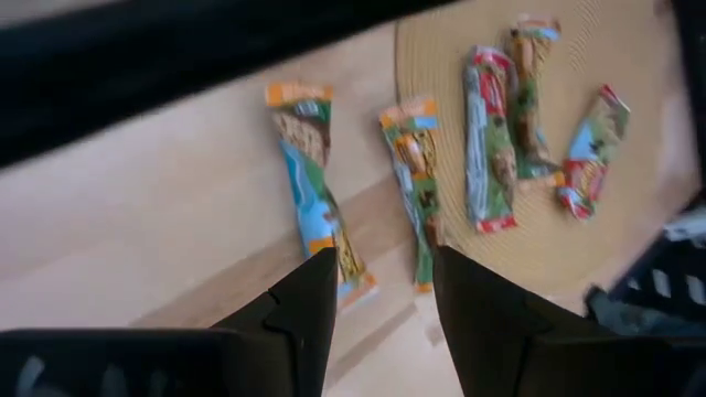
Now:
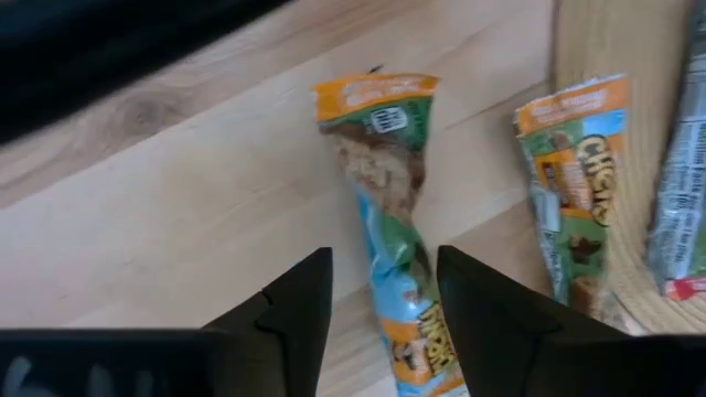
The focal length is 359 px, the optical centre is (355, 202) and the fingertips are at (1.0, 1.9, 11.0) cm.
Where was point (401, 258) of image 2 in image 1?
[319, 192]
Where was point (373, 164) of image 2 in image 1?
[301, 130]
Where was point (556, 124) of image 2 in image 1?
[401, 121]
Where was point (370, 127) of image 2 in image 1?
[298, 110]
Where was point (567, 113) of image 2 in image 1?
[406, 115]
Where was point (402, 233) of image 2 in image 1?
[319, 174]
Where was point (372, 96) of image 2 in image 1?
[298, 94]
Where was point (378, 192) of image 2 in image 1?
[305, 146]
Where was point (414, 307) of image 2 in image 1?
[328, 225]
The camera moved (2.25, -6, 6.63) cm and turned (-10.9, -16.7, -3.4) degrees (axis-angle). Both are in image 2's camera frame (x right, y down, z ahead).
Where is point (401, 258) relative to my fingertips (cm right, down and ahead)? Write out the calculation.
Match in image 1: (319, 192)
Lens distortion: small
Without the rotation = (319, 192) rotated by (10.9, 16.7, 3.4) degrees = (428, 122)
Shift in y = 122 - 258 = -136 px
Pixels from centre = 122 - 202 = -80 px
Depth = (focal length × move down - pixels from centre × move ahead) / shift = (359 × (-6) - (-80) × 6.63) / (-136) = (-2154 - (-530.4)) / (-136) = -1623.6 / (-136) = 11.9 cm
Right of the camera = (x - centre x) × depth / focal length = (401 - 355) × 11.9 / 359 = 1.5 cm
Down from the camera = (y - centre y) × depth / focal length = (258 - 202) × 11.9 / 359 = 1.9 cm
Offset = (right, down, depth) - fingertips = (1.5, 1.9, 11.9) - (1.0, 1.9, 11.0) = (0.5, 0.0, 0.9) cm
Would closing now pinch that exact spot? maybe
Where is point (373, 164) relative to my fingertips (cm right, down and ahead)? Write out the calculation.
Match in image 1: (301, 130)
Lens distortion: small
Without the rotation = (301, 130) rotated by (10.9, 16.7, 3.4) degrees = (413, 55)
Shift in y = 55 - 164 = -109 px
Pixels from centre = 55 - 202 = -147 px
Depth = (focal length × move down - pixels from centre × move ahead) / shift = (359 × (-6) - (-147) × 6.63) / (-109) = (-2154 - (-974.61)) / (-109) = -1179.39 / (-109) = 10.8 cm
Right of the camera = (x - centre x) × depth / focal length = (373 - 355) × 10.8 / 359 = 0.5 cm
Down from the camera = (y - centre y) × depth / focal length = (164 - 202) × 10.8 / 359 = -1.1 cm
Offset = (right, down, depth) - fingertips = (0.5, -1.1, 10.8) - (1.0, 1.9, 11.0) = (-0.5, -3.0, -0.2) cm
Would closing now pinch that exact spot? no
